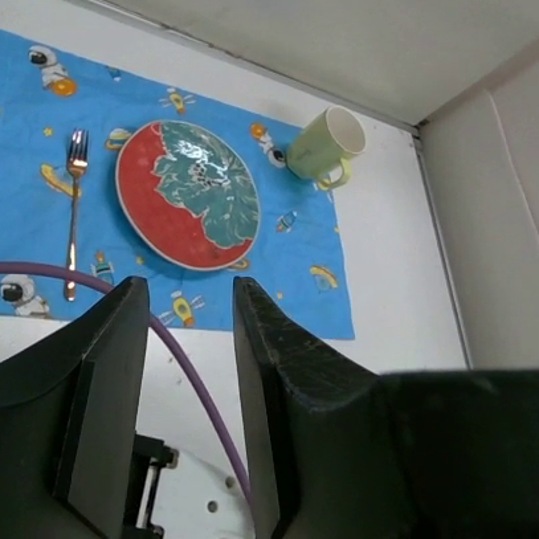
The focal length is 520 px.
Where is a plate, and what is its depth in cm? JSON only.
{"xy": [187, 191], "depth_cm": 69.8}
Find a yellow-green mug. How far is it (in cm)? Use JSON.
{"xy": [331, 141], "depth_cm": 74.4}
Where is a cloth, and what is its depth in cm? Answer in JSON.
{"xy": [40, 92], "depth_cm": 64.5}
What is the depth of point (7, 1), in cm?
67.3
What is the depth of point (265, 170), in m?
0.802
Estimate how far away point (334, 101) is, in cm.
98.0
